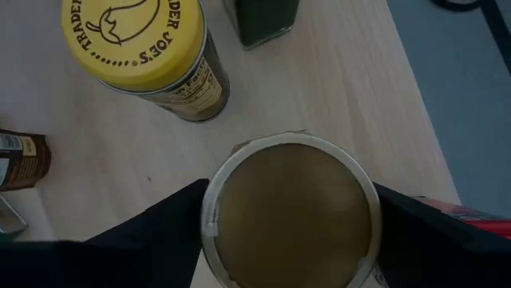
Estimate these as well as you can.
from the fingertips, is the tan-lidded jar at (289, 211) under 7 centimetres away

Yep

